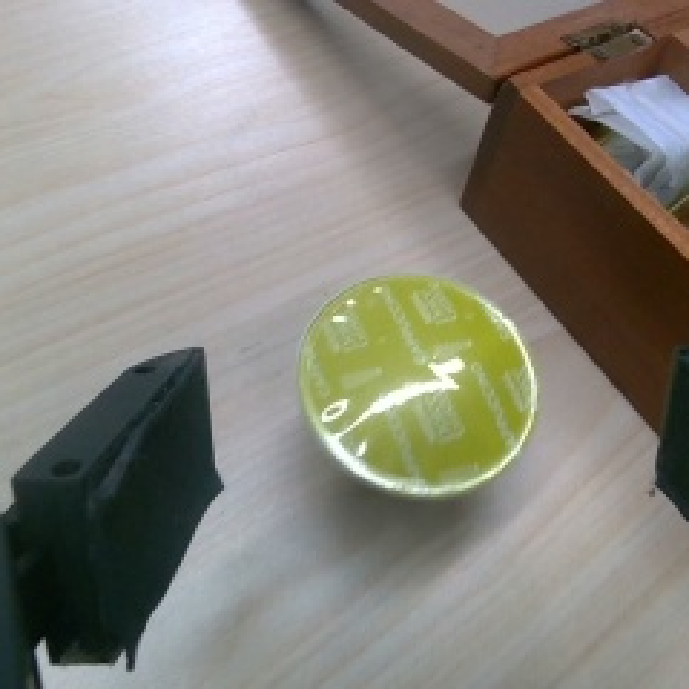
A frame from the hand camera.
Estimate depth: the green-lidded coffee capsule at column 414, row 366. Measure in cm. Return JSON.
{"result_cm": 13.3}
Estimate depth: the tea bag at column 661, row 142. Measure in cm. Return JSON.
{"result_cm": 16.3}
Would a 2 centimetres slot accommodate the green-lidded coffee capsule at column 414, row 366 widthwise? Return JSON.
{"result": false}
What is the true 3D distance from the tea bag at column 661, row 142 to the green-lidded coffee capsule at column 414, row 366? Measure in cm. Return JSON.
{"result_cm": 9.4}
